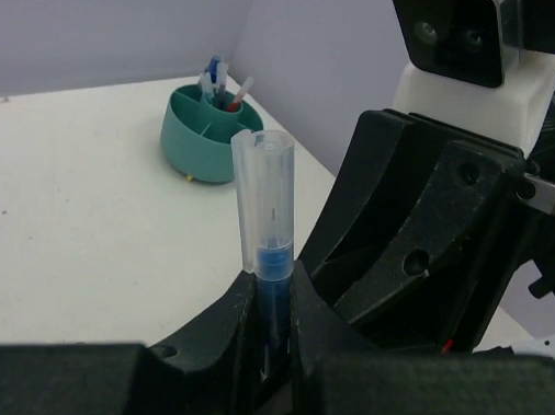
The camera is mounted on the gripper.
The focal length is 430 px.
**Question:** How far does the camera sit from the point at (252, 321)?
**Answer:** It's roughly 112 mm from the lens.

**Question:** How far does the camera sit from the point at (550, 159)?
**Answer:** It's roughly 190 mm from the lens.

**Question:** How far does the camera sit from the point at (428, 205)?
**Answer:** It's roughly 140 mm from the lens.

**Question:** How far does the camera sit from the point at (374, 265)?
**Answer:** It's roughly 142 mm from the lens.

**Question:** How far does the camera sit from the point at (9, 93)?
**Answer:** It's roughly 671 mm from the lens.

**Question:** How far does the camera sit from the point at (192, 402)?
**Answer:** It's roughly 50 mm from the lens.

